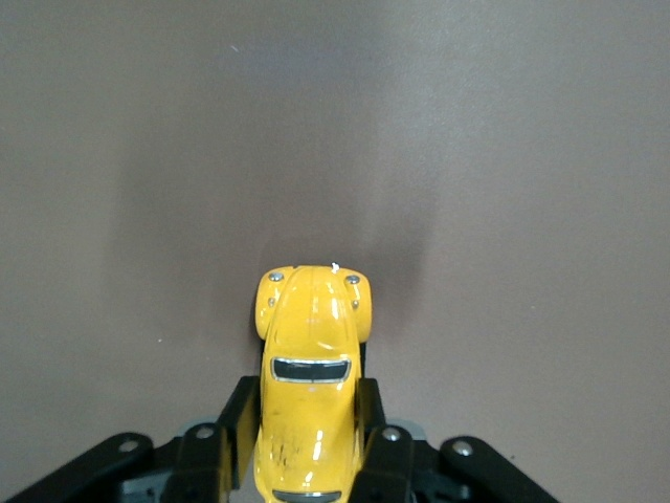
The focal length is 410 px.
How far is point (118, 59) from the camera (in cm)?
17.8
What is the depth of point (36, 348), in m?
0.181
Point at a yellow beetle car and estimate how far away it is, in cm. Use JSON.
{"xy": [310, 367], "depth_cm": 14.5}
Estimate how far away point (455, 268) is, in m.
0.181
